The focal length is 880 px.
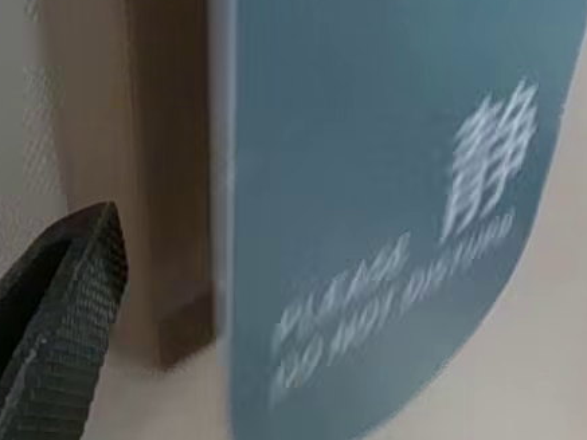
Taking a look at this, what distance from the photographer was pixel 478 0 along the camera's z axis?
13.9 cm

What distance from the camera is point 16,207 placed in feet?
0.56

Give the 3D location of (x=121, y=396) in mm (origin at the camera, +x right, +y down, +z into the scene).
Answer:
(-44, 46, 227)

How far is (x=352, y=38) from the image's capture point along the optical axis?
0.397 ft

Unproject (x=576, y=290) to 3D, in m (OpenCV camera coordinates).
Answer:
(0.151, 0.038, 0.453)

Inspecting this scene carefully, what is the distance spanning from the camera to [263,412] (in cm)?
15.1

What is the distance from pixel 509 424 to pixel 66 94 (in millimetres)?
386

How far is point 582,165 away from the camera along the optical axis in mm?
377

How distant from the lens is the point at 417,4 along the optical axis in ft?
0.42

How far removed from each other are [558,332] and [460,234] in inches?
12.61

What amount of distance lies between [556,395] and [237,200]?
0.45 metres

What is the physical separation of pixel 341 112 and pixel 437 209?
0.132 ft

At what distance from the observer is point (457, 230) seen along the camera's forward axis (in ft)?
0.56

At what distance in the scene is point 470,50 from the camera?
5.65 inches

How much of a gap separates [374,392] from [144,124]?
0.07 meters

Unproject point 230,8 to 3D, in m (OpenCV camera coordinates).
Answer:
(-0.007, -0.025, 0.105)

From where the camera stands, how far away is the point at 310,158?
0.13 metres
